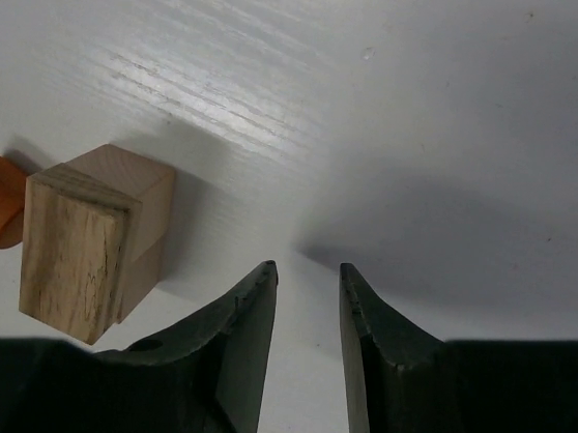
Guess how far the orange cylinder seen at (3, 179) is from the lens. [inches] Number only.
6
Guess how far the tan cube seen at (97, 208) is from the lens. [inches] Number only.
5
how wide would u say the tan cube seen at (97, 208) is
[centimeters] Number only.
5
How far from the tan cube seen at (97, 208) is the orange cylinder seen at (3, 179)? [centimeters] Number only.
7
